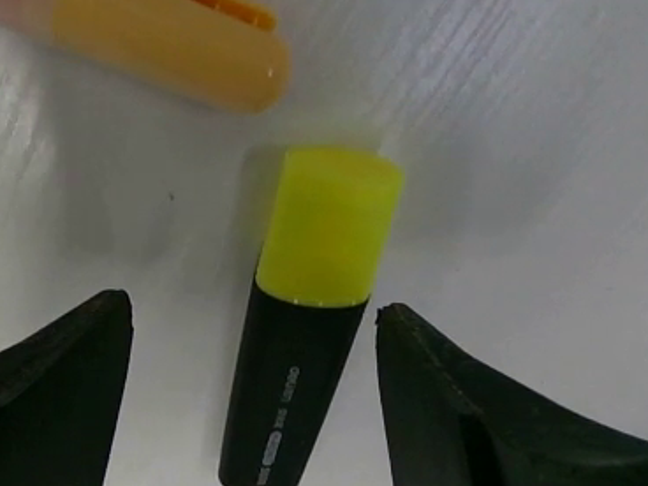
The left-right offset of the yellow highlighter with respect to the end effector is 12 mm right.
